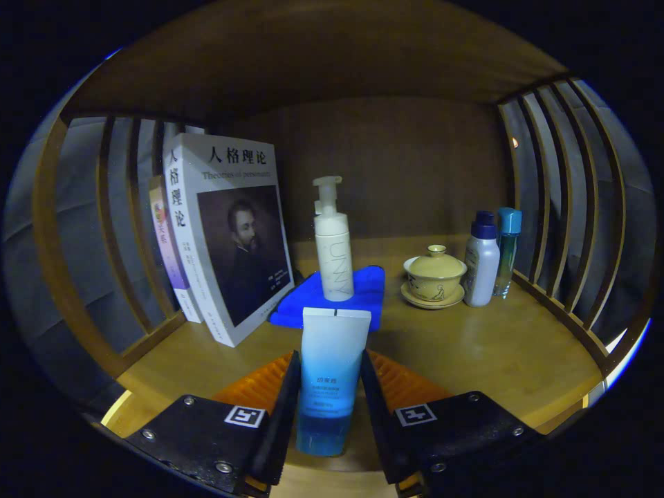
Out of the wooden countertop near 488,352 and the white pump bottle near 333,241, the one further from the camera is the white pump bottle.
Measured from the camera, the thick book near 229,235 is 23 cm away.
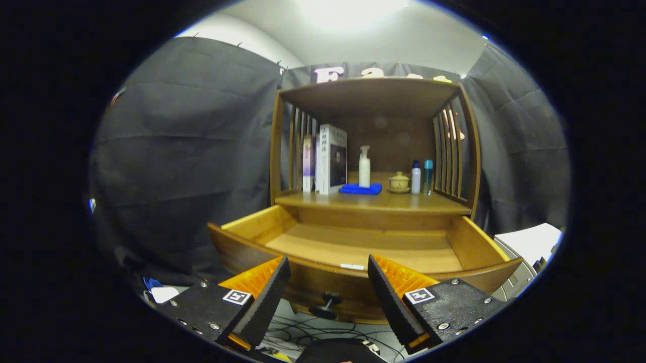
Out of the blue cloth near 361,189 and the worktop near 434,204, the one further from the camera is the blue cloth.
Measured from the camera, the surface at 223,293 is 6 cm away.
